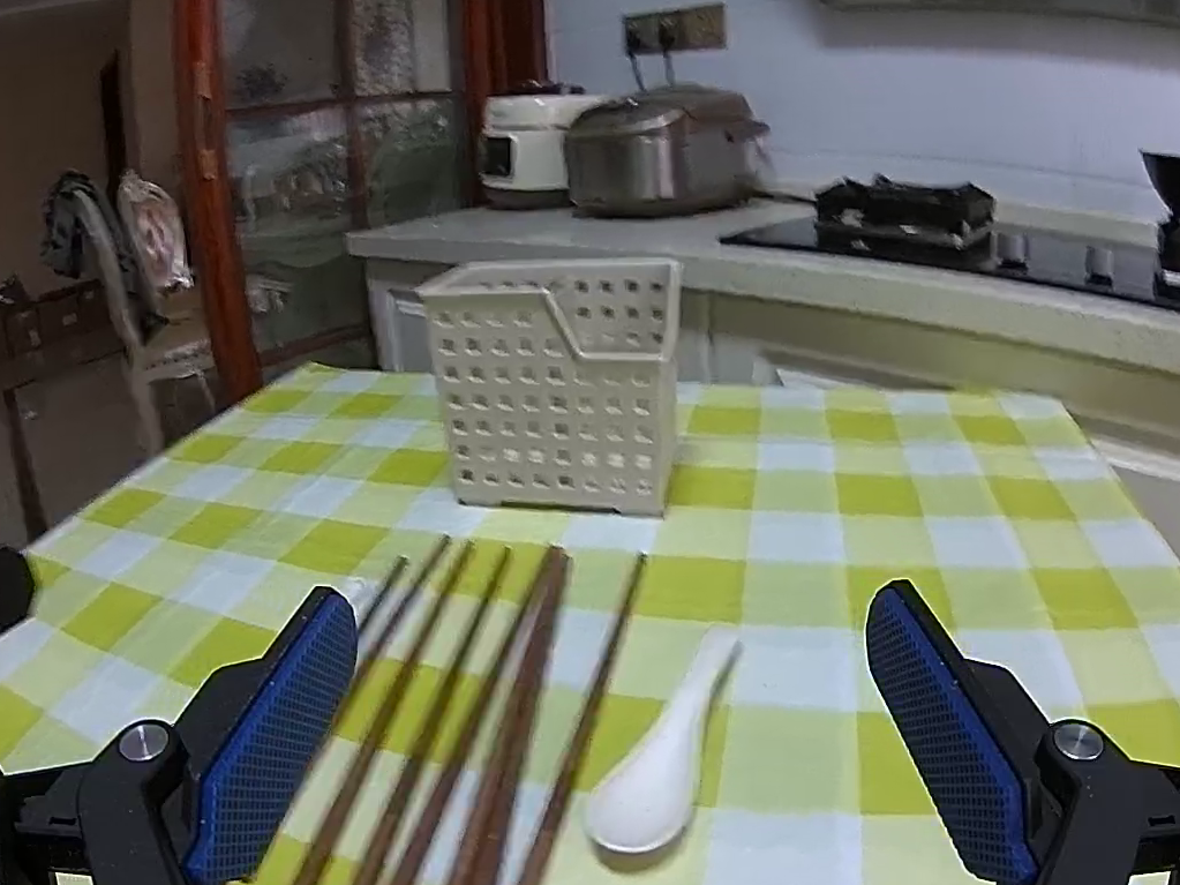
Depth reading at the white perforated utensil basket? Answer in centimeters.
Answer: 41.5 centimeters
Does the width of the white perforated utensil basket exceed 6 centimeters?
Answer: yes
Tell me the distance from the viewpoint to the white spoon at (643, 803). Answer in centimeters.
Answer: 22.9 centimeters
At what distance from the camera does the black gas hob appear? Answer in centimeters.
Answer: 58.4 centimeters
